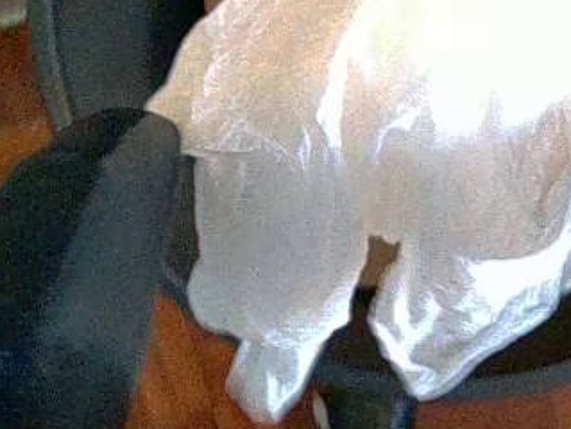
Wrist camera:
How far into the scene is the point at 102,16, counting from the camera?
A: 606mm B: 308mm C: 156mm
B
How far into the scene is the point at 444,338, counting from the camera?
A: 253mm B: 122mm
B
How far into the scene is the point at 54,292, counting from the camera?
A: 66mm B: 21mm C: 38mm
A
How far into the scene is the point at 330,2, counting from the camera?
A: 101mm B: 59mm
A
